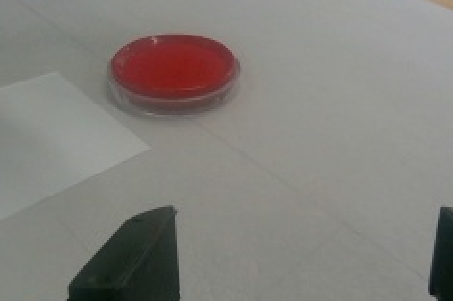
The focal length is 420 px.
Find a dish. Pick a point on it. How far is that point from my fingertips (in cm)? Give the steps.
Where the fingertips would meet: at (300, 244), depth ≈ 11.2 cm
Dish: at (173, 73), depth ≈ 24.9 cm
Ahead = object depth − fingertip depth = 24.9 − 11.2 = 13.7 cm
Right of the fingertips ≈ -6.5 cm
Down from the fingertips ≈ -9.2 cm
Total distance = √(ahead² + right² + down²) = √(13.7² + (-6.5)² + (-9.2)²) = 17.7 cm
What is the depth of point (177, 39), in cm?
27.6
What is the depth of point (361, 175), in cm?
21.5
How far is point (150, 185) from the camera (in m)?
0.200
